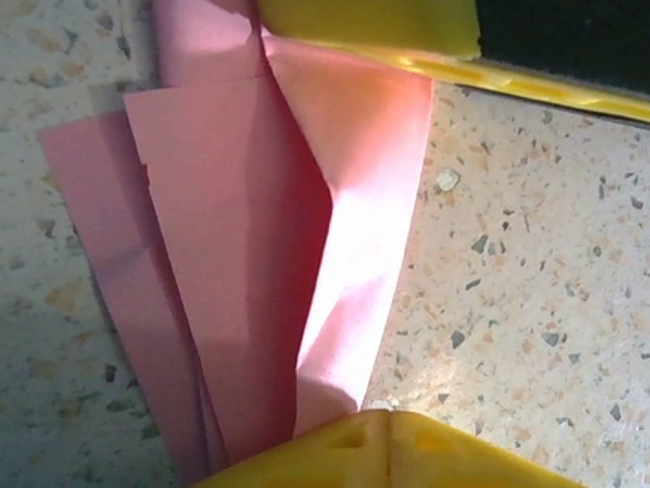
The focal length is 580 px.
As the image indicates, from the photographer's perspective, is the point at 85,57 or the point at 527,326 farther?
the point at 527,326

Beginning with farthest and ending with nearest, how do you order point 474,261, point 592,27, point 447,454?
1. point 474,261
2. point 447,454
3. point 592,27

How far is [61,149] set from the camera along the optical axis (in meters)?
0.079

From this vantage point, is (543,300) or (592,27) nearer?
(592,27)

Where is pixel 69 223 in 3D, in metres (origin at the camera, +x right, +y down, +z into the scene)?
(-0.033, -0.003, 0.079)

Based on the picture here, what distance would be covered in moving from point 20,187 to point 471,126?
0.242 ft

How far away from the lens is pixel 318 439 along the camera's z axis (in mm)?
81

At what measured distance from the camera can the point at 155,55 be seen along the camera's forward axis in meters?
0.084

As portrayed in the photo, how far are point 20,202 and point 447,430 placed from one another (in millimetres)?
65

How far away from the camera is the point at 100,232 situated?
8.1cm

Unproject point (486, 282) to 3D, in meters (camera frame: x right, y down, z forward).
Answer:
(0.030, 0.007, 0.106)

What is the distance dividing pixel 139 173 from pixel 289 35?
2.8cm

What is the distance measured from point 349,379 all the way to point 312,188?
3.1cm

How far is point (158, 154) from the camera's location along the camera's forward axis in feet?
0.274

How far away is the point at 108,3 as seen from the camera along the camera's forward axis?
0.082m

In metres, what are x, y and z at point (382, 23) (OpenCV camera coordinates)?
(0.006, -0.025, 0.064)

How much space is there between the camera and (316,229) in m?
0.094

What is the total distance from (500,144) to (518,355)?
4.1cm

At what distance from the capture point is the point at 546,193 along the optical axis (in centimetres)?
11.3

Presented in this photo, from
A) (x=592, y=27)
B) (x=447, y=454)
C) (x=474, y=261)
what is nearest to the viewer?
(x=592, y=27)

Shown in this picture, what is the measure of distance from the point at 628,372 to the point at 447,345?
49 millimetres

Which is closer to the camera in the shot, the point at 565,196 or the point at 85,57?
the point at 85,57

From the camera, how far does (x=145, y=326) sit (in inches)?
3.26
